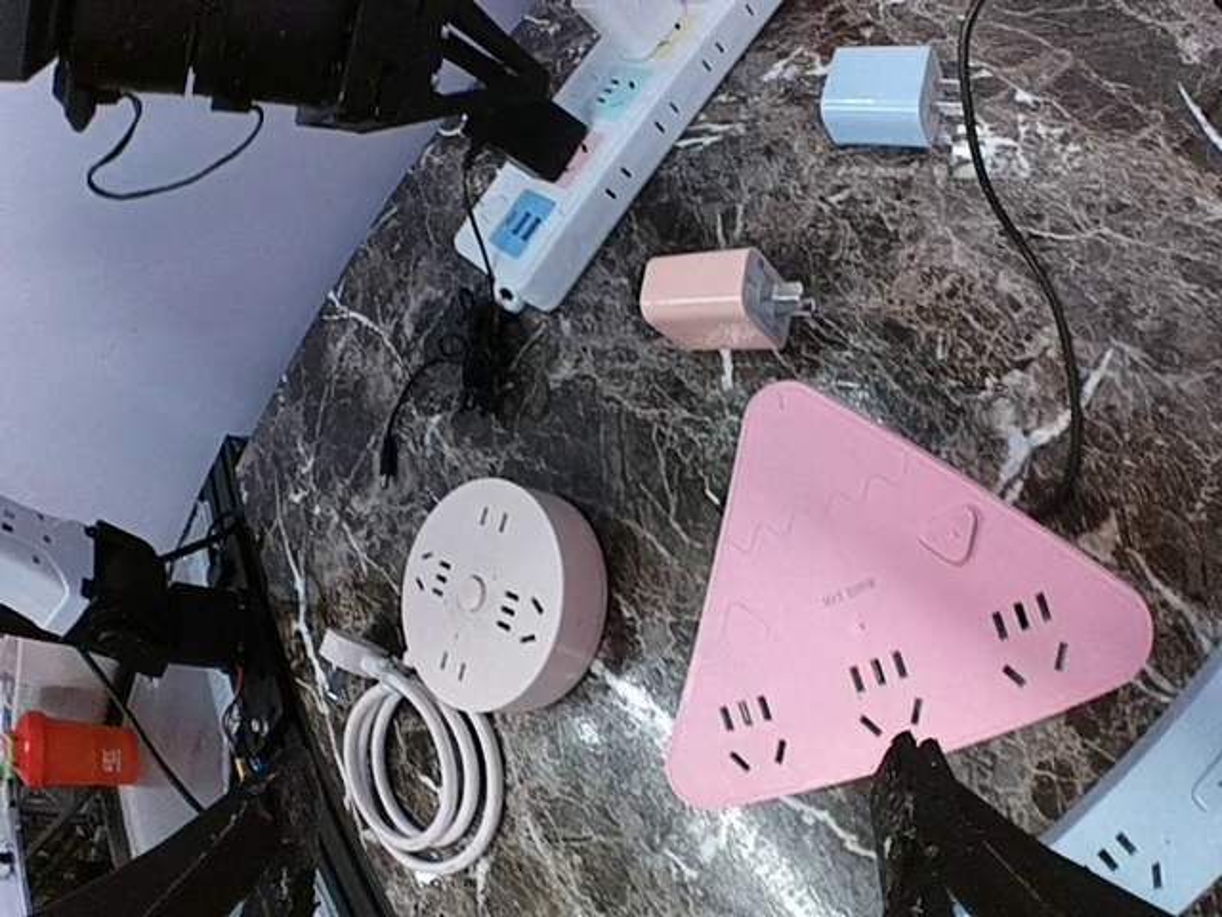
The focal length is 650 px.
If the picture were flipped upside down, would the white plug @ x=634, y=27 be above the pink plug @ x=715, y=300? no
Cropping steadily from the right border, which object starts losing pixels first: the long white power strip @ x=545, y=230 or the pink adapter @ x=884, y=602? the pink adapter
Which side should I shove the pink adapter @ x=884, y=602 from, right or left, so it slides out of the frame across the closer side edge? left
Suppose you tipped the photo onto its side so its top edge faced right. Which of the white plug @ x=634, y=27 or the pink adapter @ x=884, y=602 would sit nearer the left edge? the pink adapter
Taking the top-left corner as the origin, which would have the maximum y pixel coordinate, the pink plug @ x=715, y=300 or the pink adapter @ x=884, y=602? the pink adapter
